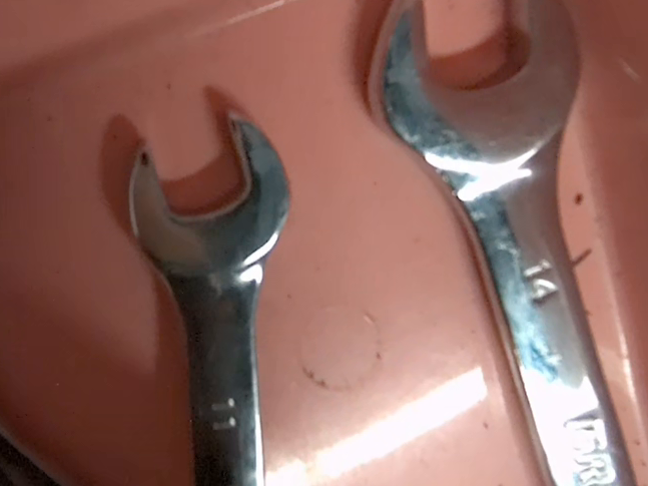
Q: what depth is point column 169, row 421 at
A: 10.5 centimeters
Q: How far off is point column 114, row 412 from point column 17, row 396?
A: 1.5 centimeters
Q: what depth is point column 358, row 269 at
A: 10.4 centimeters
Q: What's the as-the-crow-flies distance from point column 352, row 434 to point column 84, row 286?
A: 4.7 centimeters
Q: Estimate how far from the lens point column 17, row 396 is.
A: 9.7 centimeters
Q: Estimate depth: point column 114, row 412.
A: 10.2 centimeters
